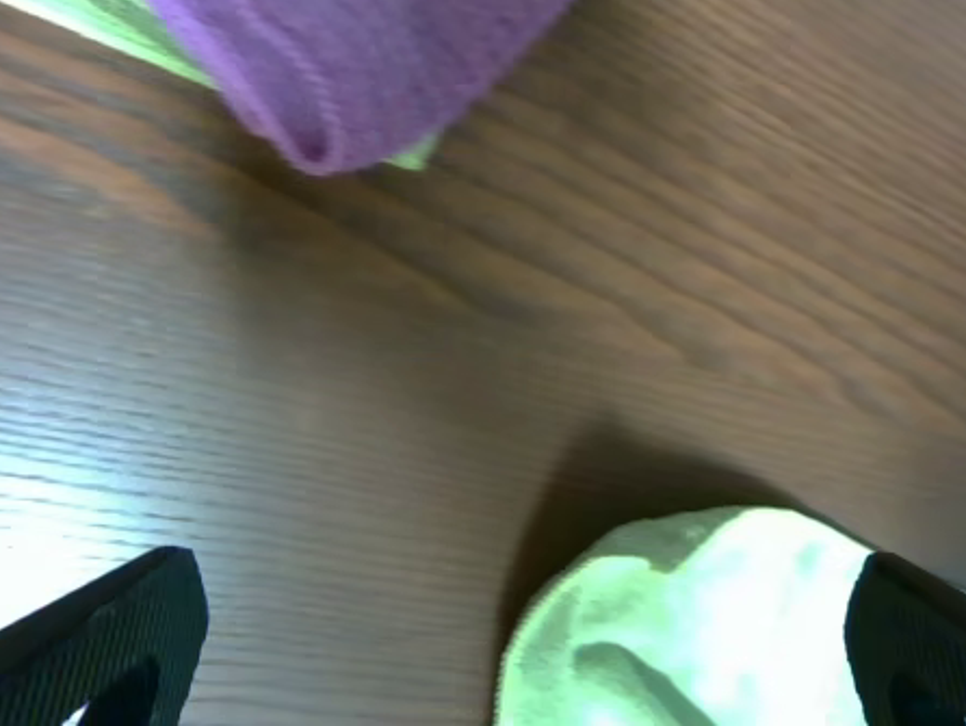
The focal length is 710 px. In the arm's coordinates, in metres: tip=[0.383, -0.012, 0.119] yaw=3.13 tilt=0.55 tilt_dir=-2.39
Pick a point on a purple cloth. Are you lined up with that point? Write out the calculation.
Purple cloth: pixel (351, 40)
Spot straight below the gripper: (341, 413)
Error right in the picture ≈ -0.009 m
Error up in the picture ≈ 0.089 m
Picture right, in the arm's axes = (cos(yaw), sin(yaw)) = (cos(3.13), sin(3.13)) = (-1.000, 0.012)
Picture up, in the arm's axes = (-sin(yaw), cos(yaw)) = (-0.012, -1.000)
Move = error right × picture right + error up × picture up = -0.009 × (-1.000, 0.012) + 0.089 × (-0.012, -1.000) = (0.008, -0.089) m
New position = tip + move = (0.383, -0.012) + (0.008, -0.089) = (0.391, -0.101) m
Distance to move = √(0.008² + (-0.089)²) = 0.089 m
Lined up (within 0.02 m)? 0.089 ≥ 0.02, so no
